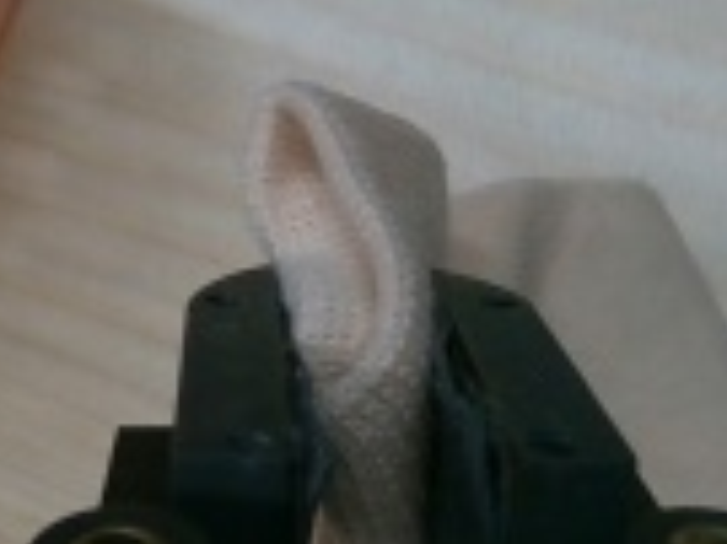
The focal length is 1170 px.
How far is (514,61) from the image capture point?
188 millimetres

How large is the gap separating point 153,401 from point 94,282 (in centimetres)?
2.2

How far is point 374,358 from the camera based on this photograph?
0.093m

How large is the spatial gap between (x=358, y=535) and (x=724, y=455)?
0.079m

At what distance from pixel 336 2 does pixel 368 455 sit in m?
0.116

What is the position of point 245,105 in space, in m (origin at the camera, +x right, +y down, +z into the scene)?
(-0.020, -0.027, 0.191)

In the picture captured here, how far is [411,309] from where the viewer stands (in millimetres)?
95

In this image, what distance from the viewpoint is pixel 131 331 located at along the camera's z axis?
185 mm

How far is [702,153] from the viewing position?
0.183 m

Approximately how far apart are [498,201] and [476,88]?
0.021 metres

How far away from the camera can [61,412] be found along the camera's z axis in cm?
18.3

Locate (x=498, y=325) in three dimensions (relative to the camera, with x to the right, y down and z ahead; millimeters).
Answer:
(11, 4, 97)

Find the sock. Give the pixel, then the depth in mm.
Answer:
[358, 320], 96 mm

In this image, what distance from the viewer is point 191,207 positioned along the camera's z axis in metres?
0.188

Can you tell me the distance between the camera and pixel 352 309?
97mm
